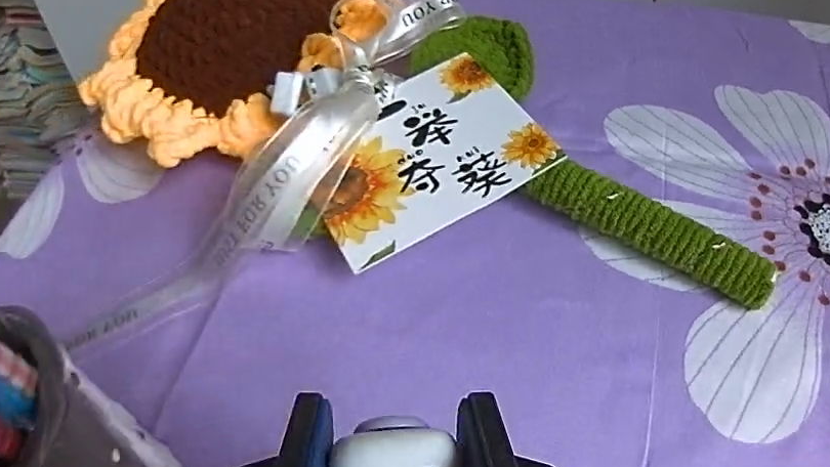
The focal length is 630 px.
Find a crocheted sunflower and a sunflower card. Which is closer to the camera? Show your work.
Crocheted sunflower: at (191, 67), depth: about 33.5 cm
Sunflower card: at (452, 145), depth: about 29.3 cm
Comparison: 29.3 < 33.5
Closer: sunflower card
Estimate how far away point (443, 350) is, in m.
0.256
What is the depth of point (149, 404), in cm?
25.8
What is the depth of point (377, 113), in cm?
28.9
